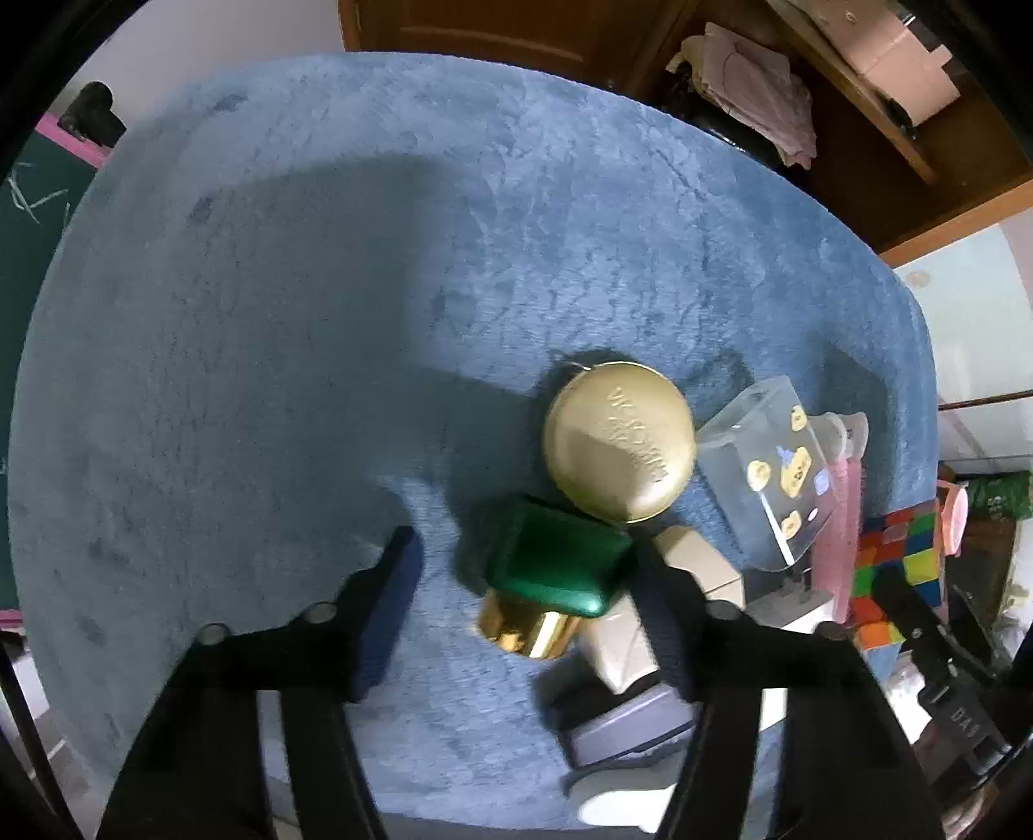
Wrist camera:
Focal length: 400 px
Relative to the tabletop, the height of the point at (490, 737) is 0.0 centimeters.
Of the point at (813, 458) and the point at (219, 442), the point at (219, 442) is lower.
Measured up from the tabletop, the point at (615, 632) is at 2.3 centimeters.
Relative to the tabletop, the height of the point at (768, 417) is 2.6 centimeters.
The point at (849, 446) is 1.9 centimeters above the tabletop.
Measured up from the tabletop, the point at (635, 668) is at 2.4 centimeters.
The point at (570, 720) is 1.7 centimeters above the tabletop.
